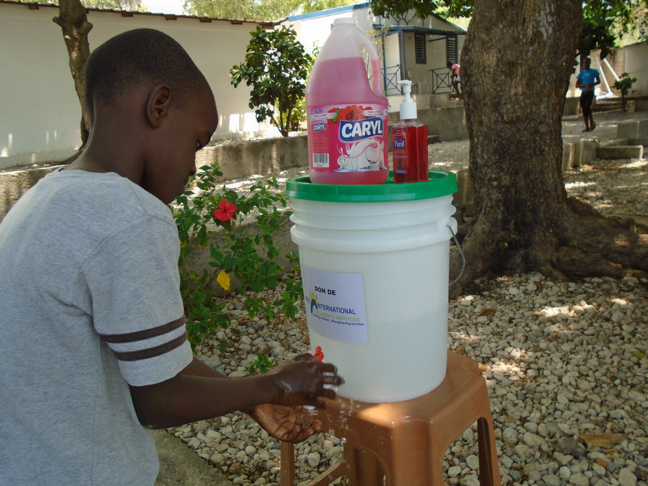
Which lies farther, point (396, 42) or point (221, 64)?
point (396, 42)

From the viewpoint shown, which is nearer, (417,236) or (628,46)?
(417,236)

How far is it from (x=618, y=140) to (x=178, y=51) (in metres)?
9.39

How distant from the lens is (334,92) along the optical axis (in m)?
1.43

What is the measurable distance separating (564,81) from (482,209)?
3.33ft

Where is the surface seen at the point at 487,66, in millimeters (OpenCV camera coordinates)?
(1122, -1207, 3428)

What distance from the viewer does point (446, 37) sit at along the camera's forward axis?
16.9m

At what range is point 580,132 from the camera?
11133mm

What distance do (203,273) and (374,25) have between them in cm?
1436

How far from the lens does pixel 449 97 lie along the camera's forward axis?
50.9ft

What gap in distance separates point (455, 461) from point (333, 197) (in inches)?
53.2

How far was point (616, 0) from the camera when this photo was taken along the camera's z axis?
9.38 meters

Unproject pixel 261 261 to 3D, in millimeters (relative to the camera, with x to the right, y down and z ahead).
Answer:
(-328, 98, 2629)

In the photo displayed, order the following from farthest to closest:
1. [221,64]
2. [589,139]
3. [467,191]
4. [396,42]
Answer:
[396,42] → [221,64] → [589,139] → [467,191]

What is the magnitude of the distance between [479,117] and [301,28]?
13950mm

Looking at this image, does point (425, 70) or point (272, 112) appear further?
point (425, 70)

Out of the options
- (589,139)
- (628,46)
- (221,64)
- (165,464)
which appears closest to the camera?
(165,464)

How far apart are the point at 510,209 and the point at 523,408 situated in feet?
5.60

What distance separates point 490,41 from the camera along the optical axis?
339cm

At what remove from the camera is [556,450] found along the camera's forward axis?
1.96 m

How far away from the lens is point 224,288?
271cm

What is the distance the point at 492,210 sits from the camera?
3602 millimetres

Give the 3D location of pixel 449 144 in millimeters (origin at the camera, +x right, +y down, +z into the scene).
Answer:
(2516, -1982, 10047)
